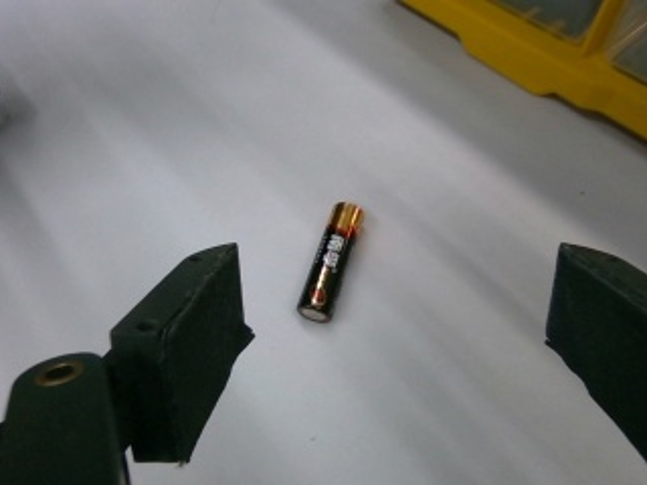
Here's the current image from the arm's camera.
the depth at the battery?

Approximately 16.9 centimeters

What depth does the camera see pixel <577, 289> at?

Approximately 8.6 centimeters

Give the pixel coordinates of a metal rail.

The camera can't see the metal rail from here.

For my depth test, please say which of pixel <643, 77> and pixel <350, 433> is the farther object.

Pixel <643, 77>

